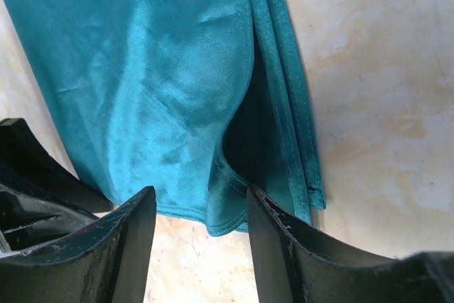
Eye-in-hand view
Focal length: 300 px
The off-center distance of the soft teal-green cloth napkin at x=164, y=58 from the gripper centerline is twenty-one millimetres to the left.
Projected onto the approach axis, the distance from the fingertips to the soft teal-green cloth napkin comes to seventy-one millimetres.
